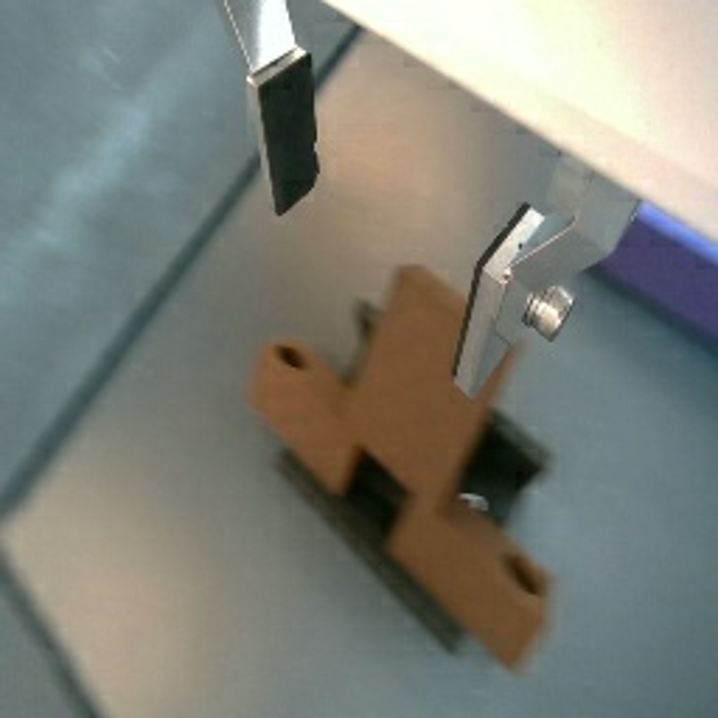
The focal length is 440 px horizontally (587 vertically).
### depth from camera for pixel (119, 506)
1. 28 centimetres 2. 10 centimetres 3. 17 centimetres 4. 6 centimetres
1.

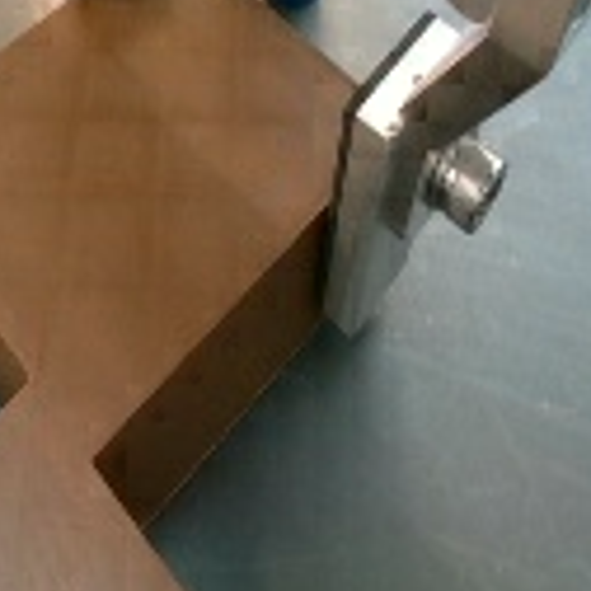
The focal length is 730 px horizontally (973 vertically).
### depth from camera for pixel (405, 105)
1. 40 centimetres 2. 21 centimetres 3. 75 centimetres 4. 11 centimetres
4.

